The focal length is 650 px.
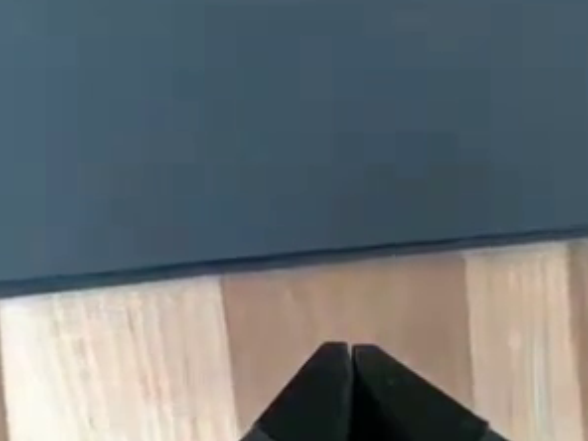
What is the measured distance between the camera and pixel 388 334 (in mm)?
117

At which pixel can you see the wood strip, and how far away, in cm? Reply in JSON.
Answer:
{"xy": [122, 376], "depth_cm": 12.6}

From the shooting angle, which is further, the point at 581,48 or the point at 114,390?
the point at 114,390

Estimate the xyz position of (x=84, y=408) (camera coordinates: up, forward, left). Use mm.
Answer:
(-38, 129, 43)

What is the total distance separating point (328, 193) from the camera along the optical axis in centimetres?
11.5

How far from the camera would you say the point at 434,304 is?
0.377ft

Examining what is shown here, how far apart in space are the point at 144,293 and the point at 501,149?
7.0 centimetres

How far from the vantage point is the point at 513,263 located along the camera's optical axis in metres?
0.112

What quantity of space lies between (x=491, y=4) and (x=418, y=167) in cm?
2.9

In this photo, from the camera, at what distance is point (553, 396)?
0.113 m

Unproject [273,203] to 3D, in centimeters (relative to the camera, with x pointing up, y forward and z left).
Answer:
(0.3, 11.7, 0.4)

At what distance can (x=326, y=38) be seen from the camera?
113mm

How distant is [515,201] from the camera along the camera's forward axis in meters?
0.110

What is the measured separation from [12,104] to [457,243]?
8.6 centimetres

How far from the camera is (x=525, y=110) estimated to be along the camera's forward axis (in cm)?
10.8
